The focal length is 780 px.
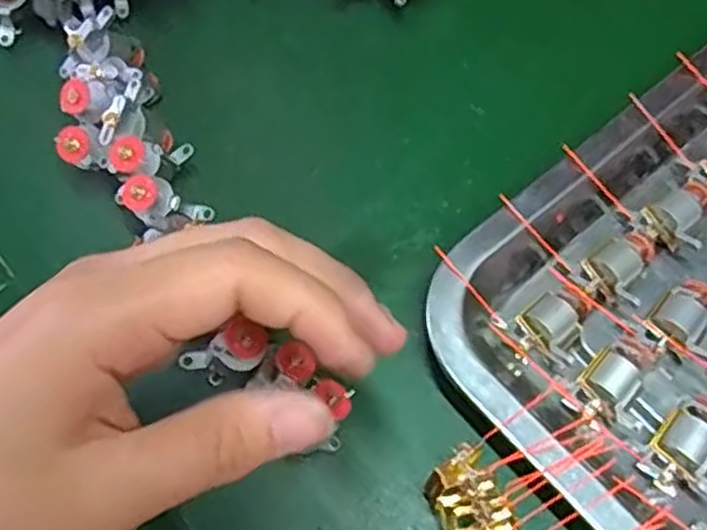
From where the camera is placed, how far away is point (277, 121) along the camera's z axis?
32.7 cm

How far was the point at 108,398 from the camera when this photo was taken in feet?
0.580

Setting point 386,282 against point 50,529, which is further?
point 386,282

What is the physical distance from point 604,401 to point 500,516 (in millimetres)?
53

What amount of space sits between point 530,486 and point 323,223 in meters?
0.127

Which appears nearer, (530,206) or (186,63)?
(530,206)

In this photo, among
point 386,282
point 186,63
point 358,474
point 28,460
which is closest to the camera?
point 28,460

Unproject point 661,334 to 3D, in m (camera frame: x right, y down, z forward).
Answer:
(0.105, 0.024, 0.267)

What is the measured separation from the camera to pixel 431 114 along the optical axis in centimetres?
33.0

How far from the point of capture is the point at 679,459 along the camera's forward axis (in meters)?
0.247

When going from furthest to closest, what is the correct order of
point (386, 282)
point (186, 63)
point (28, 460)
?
point (186, 63) → point (386, 282) → point (28, 460)

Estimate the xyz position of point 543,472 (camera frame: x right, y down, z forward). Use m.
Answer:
(0.059, 0.064, 0.241)

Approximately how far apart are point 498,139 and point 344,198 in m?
0.070

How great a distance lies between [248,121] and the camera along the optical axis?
32.6cm

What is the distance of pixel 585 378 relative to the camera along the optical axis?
261mm

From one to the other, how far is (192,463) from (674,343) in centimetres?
17.0

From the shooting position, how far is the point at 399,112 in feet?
1.087

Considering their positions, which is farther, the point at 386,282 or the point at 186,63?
the point at 186,63

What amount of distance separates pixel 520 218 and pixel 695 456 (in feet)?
0.322

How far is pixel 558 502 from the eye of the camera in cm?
23.8

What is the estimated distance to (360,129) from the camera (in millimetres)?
327

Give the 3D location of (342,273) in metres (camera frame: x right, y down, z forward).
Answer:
(-0.003, 0.002, 0.203)
